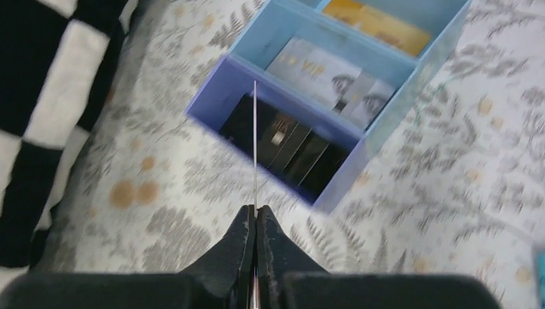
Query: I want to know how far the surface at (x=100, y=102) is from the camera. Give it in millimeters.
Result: approximately 452 mm
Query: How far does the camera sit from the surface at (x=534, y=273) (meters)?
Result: approximately 0.285 m
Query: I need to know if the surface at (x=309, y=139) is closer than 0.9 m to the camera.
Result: yes
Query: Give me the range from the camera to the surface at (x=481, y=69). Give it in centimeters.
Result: approximately 34.7 cm
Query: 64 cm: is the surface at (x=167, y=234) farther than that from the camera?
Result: no
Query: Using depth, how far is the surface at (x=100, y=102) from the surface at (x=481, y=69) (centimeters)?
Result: approximately 44.2 cm
